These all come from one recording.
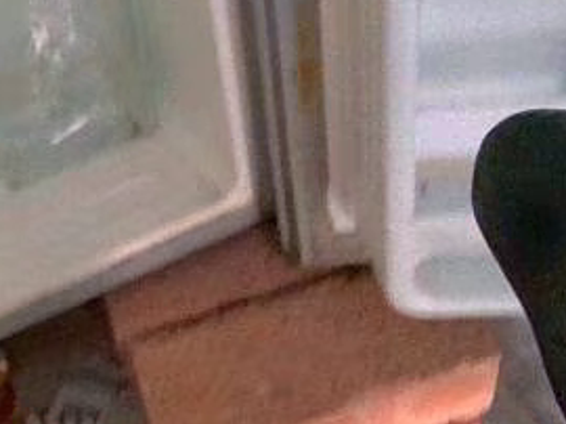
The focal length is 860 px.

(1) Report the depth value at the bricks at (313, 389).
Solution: 50.3 centimetres
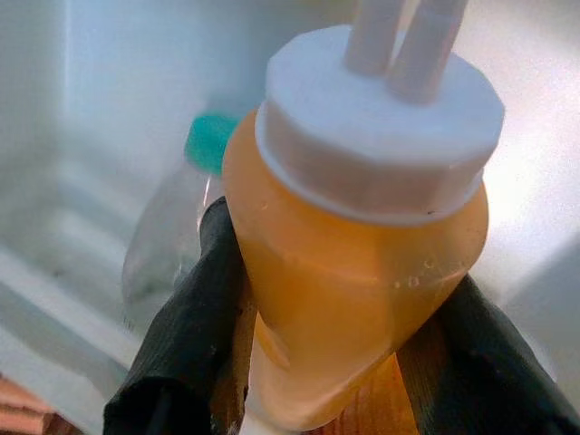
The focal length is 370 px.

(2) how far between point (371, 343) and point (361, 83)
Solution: 4.4 centimetres
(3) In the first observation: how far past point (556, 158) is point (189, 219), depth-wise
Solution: 43.7 centimetres
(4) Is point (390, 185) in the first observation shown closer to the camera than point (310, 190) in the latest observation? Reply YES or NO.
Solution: NO
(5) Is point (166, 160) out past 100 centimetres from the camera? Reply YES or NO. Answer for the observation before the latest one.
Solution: NO
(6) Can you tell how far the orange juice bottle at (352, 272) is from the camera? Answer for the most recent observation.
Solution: 5.3 centimetres
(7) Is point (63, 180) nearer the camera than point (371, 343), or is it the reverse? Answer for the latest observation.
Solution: Point (371, 343)
